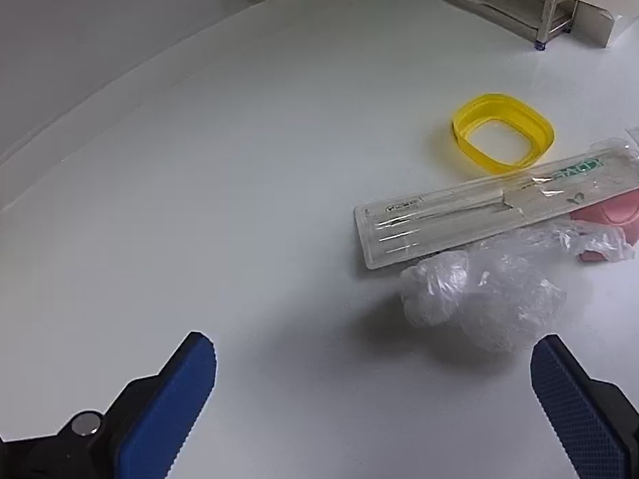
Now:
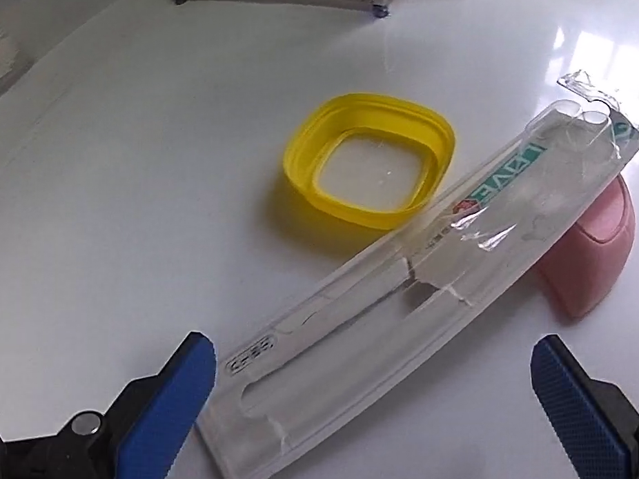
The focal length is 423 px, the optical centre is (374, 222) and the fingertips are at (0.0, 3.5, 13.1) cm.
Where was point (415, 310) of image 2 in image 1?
[499, 212]
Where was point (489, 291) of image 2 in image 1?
[538, 216]
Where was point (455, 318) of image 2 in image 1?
[516, 221]
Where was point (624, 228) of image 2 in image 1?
[630, 222]
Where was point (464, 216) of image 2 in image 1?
[541, 180]
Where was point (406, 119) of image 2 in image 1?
[531, 122]
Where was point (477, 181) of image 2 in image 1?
[556, 167]
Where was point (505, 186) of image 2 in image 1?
[570, 175]
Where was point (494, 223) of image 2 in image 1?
[555, 187]
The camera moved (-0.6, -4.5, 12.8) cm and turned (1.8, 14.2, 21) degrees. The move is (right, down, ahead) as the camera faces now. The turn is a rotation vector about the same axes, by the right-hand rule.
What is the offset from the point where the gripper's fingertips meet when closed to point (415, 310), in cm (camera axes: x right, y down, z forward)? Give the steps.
Same point in image 1: (499, 212)
Lens distortion: small
Corrected for the turn = (499, 212) rotated by (-1.8, -14.2, -21) degrees = (384, 201)
Parallax in y = 201 - 310 = -109 px
Pixels from centre = 201 - 222 = -21 px
Depth = (focal length · move down - pixels from centre · move ahead) / parallax = (423 · (-4.5) - (-21) · 12.8) / (-109) = (-1903.5 - (-268.8)) / (-109) = -1634.7 / (-109) = 15.0 cm
Right of the camera = (x - centre x) · depth / focal length = (415 - 374) · 15.0 / 423 = 1.5 cm
Down from the camera = (y - centre y) · depth / focal length = (310 - 222) · 15.0 / 423 = 3.1 cm
Offset = (right, down, depth) - fingertips = (1.5, 3.1, 15.0) - (0.0, 3.5, 13.1) = (1.5, -0.4, 1.9) cm
Between the fingers? no
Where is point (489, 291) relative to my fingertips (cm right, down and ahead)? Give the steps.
Same point in image 1: (538, 216)
Lens distortion: too large to triangulate
Depth ≈ 13.8 cm
Right of the camera ≈ 3.9 cm
Down from the camera ≈ 2.3 cm
Offset = (right, down, depth) - fingertips = (3.9, 2.3, 13.8) - (0.0, 3.5, 13.1) = (3.9, -1.2, 0.7) cm
Between the fingers? maybe
